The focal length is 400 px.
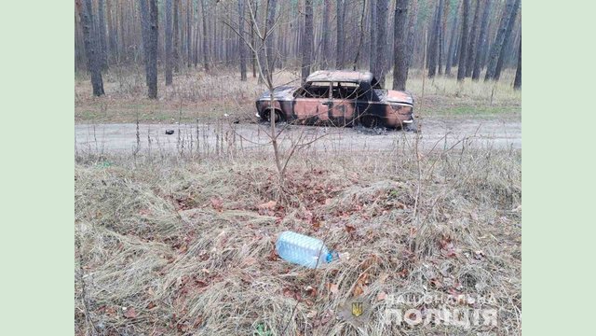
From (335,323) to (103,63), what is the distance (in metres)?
27.7

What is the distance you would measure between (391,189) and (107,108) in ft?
35.5

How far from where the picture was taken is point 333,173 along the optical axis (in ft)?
20.0

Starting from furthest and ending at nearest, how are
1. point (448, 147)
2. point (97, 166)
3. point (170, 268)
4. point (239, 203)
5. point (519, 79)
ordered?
point (519, 79), point (448, 147), point (97, 166), point (239, 203), point (170, 268)

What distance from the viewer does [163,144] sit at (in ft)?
28.1

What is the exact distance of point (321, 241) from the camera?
13.8ft

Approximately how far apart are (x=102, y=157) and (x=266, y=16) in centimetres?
411

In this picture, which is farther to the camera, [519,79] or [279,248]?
[519,79]

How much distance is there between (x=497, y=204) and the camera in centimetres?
547

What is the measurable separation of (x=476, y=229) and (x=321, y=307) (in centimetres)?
218

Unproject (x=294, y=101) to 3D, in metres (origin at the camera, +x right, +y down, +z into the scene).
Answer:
(-0.08, -1.66, 9.95)

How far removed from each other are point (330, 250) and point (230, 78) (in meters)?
17.6

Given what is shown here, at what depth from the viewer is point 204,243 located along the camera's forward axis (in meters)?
4.30

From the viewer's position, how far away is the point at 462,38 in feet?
73.8

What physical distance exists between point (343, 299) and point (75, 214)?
3583mm

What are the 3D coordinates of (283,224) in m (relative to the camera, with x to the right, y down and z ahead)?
(-0.17, 0.65, 4.64)

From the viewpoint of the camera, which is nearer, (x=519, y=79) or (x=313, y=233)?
(x=313, y=233)

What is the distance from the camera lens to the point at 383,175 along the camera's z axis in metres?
5.90

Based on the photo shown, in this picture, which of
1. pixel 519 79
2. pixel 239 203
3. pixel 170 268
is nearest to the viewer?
pixel 170 268

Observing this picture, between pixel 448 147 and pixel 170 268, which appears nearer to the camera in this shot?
pixel 170 268

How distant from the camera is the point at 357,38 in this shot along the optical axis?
1698 centimetres

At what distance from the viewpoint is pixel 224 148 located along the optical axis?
24.8ft

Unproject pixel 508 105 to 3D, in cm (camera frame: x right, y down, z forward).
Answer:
(724, -212, 1370)
